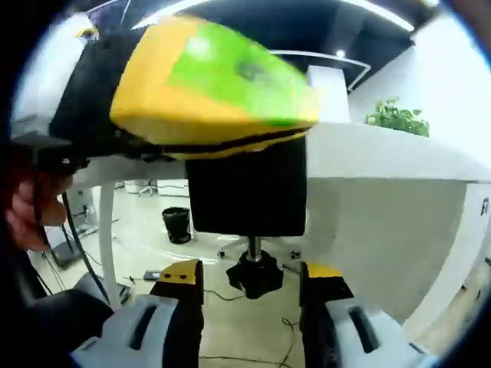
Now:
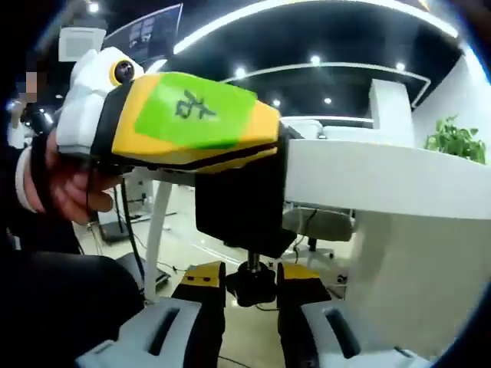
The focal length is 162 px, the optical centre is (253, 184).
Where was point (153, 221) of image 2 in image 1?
[102, 231]
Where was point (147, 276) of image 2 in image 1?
[110, 293]
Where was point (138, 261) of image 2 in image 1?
[96, 280]
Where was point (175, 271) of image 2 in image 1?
[133, 282]
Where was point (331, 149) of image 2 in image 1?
[346, 132]
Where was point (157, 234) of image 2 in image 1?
[108, 246]
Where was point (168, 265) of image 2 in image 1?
[124, 277]
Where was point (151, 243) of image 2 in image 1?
[105, 257]
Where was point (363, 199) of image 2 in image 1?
[372, 173]
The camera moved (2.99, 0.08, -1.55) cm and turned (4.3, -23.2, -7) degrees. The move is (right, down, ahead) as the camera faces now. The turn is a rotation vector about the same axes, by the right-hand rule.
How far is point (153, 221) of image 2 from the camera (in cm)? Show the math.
Match in image 1: (102, 231)
Lens distortion: too large to triangulate
Depth ≈ 55.7 cm
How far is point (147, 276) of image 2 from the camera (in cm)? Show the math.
Match in image 1: (110, 293)
Lens distortion: too large to triangulate
Depth ≈ 56.9 cm
